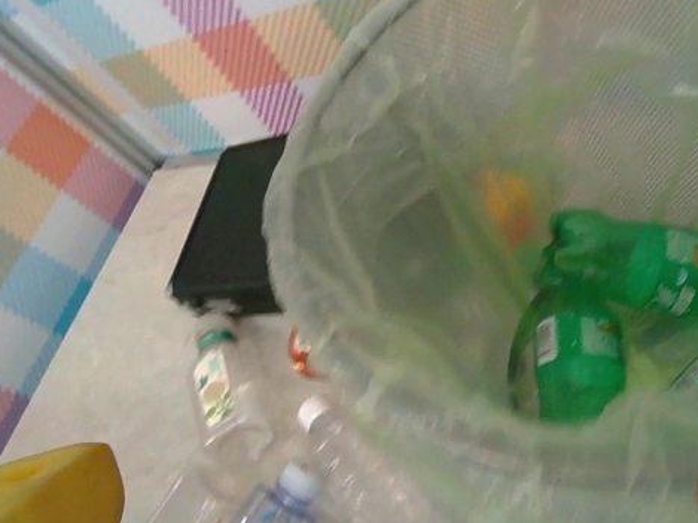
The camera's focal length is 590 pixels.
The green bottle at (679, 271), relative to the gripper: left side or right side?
right
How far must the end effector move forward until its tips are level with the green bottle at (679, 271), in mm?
266
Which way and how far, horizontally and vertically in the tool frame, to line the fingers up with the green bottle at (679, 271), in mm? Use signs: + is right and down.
(179, 106)
